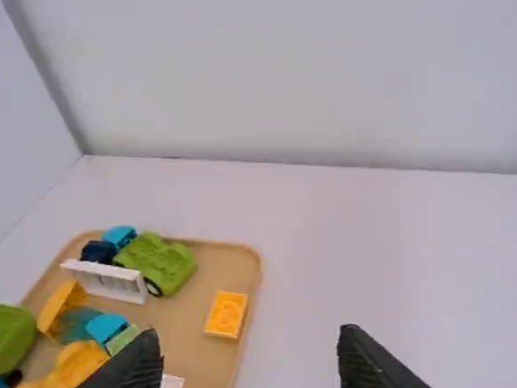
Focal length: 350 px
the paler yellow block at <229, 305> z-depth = 36 centimeters.
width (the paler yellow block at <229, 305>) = 3 centimeters.
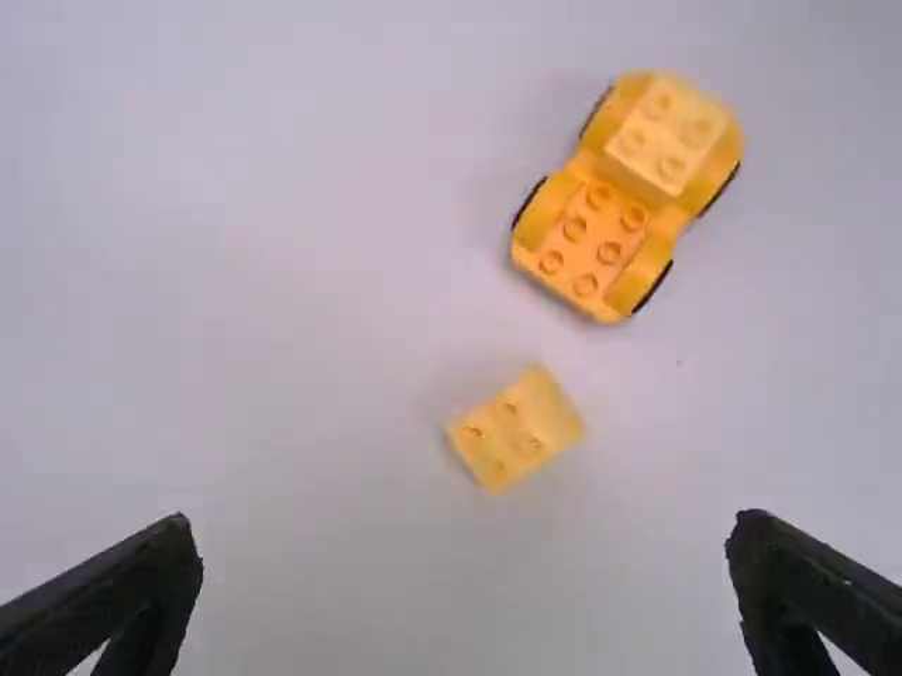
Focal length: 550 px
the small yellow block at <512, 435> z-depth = 21 centimeters.
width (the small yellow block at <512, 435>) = 3 centimeters.
